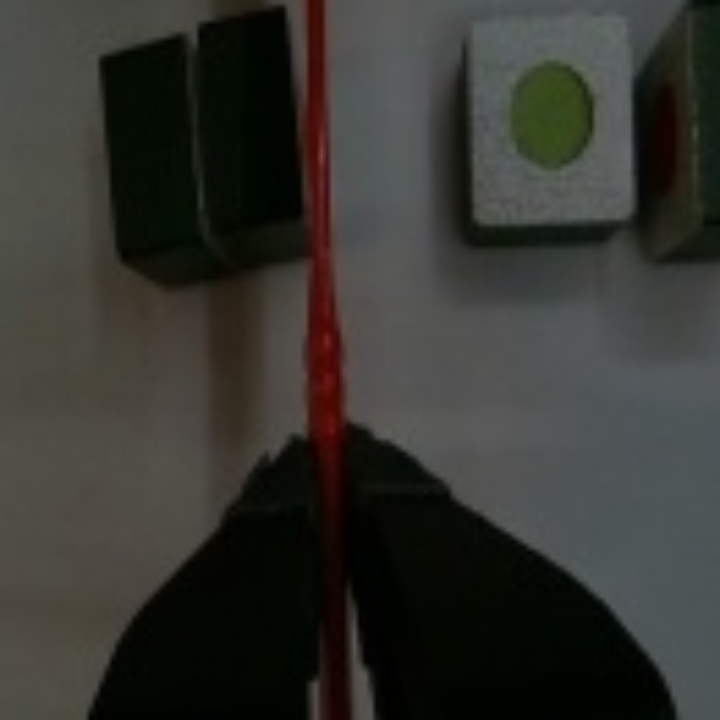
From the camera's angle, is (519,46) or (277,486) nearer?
(277,486)

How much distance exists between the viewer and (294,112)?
0.171 metres

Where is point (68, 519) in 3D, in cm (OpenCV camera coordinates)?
(-7.0, 2.9, 20.1)

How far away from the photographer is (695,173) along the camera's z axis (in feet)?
0.554

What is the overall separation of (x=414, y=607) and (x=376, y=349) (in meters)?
0.115

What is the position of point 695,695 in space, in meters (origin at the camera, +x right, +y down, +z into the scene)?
(0.074, 0.055, 0.194)

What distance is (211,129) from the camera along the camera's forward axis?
17.1 cm

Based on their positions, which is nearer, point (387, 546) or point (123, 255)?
point (387, 546)

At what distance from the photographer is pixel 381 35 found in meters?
0.206

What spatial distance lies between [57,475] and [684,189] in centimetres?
14.7

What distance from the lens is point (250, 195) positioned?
170 millimetres

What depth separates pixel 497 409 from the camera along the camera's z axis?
200mm

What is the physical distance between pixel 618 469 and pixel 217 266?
9.6cm

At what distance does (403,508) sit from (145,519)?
0.359 feet

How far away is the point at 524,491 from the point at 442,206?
0.173 ft

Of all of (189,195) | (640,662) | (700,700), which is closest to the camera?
(640,662)

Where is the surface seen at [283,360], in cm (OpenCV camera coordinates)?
(-1.8, 0.0, 20.2)

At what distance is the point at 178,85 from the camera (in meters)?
0.170

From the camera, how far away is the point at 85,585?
7.87 inches

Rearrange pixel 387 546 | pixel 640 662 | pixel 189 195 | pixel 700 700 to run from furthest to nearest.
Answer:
1. pixel 700 700
2. pixel 189 195
3. pixel 387 546
4. pixel 640 662

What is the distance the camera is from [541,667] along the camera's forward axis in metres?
0.078

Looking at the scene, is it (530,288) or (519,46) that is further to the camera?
(530,288)

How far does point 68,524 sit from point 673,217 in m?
0.145
